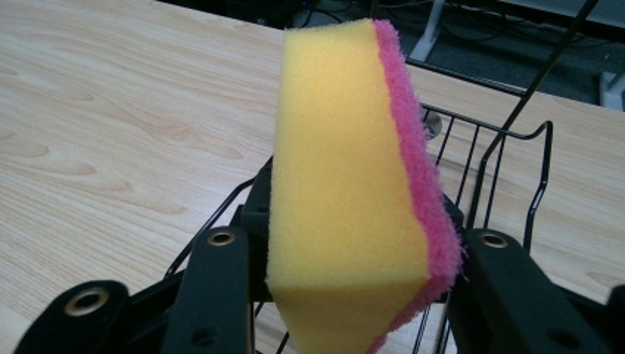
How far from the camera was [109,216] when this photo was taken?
219mm

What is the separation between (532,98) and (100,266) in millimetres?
368

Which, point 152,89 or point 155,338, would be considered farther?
point 152,89

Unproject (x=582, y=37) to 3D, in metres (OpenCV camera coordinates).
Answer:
(1.276, -0.655, 1.499)

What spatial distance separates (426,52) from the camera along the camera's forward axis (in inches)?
54.88

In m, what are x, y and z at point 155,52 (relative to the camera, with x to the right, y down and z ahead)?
(-0.166, -0.132, 0.337)

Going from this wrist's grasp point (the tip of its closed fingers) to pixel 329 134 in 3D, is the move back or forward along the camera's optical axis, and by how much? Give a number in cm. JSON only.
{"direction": "back", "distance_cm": 6.0}

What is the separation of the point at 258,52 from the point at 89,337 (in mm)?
328

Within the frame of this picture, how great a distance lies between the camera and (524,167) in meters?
0.243

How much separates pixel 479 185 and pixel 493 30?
170.7cm

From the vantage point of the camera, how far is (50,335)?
4.9cm

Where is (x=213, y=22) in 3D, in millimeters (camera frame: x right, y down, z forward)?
(-115, -179, 372)

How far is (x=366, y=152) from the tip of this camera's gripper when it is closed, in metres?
0.064

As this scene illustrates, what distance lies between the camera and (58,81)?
0.309 m

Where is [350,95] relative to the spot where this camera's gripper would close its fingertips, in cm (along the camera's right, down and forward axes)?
(-0.2, -2.1, -5.5)

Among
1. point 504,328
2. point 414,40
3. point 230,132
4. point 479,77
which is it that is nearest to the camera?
point 504,328

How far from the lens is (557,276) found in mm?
193

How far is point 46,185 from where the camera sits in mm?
235

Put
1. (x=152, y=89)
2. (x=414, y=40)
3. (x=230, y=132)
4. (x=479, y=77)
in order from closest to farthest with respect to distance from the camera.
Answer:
(x=230, y=132) → (x=152, y=89) → (x=479, y=77) → (x=414, y=40)

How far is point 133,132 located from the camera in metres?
0.268

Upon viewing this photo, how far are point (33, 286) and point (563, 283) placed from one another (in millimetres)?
317

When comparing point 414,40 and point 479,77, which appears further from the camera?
point 414,40

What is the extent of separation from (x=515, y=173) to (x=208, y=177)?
23.0 centimetres

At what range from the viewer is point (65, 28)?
0.366 m

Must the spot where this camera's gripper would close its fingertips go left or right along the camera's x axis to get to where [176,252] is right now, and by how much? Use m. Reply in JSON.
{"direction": "left", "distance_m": 0.095}

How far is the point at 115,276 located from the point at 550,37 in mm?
1982

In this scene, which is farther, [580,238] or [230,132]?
[230,132]
